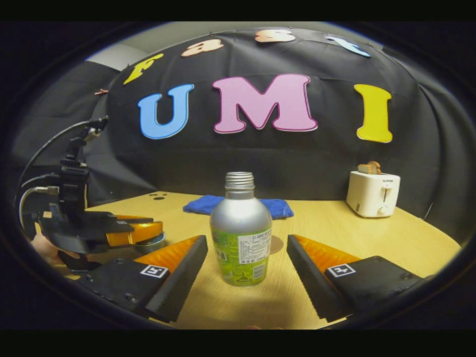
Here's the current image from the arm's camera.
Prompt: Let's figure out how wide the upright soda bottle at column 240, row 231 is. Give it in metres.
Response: 0.066

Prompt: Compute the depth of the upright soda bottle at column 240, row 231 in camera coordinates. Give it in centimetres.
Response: 16.4

